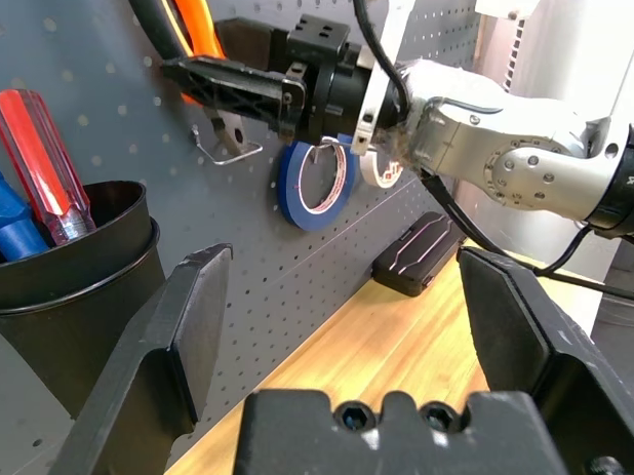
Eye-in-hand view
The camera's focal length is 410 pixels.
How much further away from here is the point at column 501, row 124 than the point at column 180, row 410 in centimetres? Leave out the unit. 12.6
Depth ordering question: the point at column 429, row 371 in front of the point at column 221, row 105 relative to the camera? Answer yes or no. No
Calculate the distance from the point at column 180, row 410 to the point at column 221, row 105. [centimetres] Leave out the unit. 19.4
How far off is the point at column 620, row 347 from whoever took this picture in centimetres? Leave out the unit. 124.1
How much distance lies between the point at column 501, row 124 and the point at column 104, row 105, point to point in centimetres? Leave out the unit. 22.7
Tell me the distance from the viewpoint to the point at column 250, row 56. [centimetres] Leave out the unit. 27.1
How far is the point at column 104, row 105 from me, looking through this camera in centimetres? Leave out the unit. 23.7
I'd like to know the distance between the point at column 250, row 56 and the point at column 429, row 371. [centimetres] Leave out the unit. 38.9
